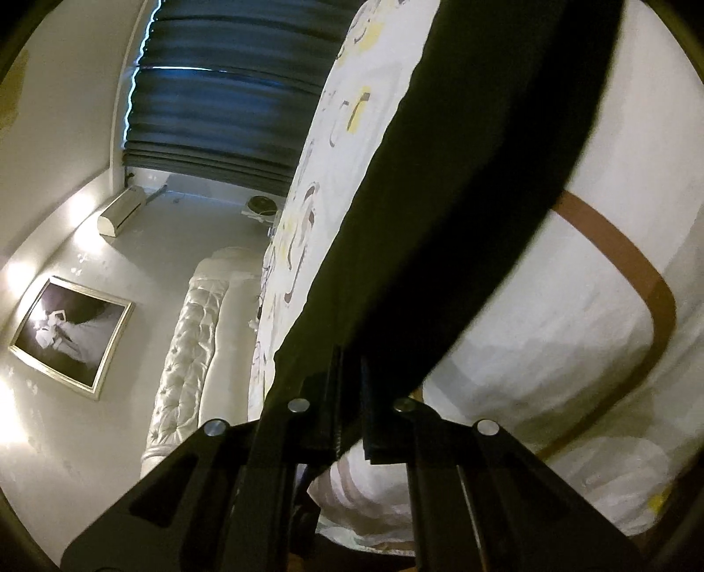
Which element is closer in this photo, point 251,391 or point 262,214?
point 251,391

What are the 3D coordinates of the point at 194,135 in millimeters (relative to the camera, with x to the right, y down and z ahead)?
(-1891, -1782, 2449)

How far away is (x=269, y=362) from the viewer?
32.31 inches

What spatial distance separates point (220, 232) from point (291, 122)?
1457 mm

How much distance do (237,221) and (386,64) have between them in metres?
3.003

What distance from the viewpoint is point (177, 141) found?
244.2cm

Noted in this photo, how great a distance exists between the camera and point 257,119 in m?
2.493

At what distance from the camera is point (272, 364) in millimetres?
763

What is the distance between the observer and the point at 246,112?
241.4cm

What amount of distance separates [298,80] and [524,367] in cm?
317.1

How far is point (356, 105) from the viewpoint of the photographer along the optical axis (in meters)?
0.370

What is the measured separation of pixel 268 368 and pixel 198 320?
0.991m

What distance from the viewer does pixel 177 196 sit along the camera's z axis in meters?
2.927

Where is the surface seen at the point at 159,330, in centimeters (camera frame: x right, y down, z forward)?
(-143.7, 33.7, 161.4)

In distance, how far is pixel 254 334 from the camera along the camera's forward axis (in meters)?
1.523

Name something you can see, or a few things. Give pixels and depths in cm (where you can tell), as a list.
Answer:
- pants (462, 185)
- bedsheet (572, 330): 5.3 cm
- padded white headboard (193, 343): 143.1 cm

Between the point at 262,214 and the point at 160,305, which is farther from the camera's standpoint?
the point at 262,214

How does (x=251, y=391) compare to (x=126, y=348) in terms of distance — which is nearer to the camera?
(x=251, y=391)
